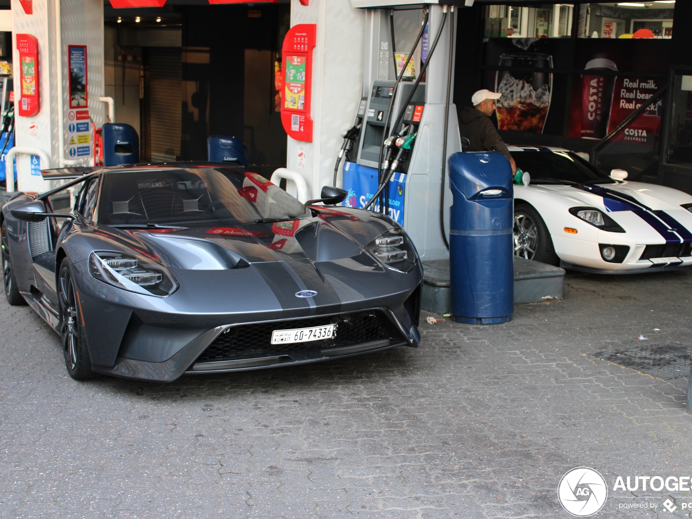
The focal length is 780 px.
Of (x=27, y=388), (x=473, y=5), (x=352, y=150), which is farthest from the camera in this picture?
(x=473, y=5)

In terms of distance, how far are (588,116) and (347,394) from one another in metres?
9.62

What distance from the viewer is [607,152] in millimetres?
11982

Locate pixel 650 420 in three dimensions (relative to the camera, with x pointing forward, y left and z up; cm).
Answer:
(421, -166, -88)

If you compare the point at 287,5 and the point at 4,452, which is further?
the point at 287,5

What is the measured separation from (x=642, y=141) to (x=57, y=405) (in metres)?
9.78

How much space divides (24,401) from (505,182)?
3.64 metres

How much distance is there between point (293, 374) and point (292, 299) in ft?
2.49

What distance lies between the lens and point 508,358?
207 inches

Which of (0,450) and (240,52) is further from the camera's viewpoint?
(240,52)

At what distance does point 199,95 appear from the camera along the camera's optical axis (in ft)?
54.5

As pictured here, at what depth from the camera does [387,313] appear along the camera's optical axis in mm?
4596

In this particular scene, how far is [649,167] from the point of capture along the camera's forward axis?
1064cm

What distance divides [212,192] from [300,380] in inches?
62.0

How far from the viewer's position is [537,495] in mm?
3356

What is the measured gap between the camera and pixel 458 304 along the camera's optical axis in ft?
19.9

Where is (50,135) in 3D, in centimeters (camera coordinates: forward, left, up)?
(1100, 417, 175)

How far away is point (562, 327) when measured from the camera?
19.9 ft

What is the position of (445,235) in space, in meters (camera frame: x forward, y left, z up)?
(7.31, -0.94, 0.22)

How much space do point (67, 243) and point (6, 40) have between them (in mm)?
10250

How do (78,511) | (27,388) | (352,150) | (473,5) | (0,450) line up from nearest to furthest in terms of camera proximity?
(78,511), (0,450), (27,388), (352,150), (473,5)

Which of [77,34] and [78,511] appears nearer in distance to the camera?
[78,511]

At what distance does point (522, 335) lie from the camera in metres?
5.82
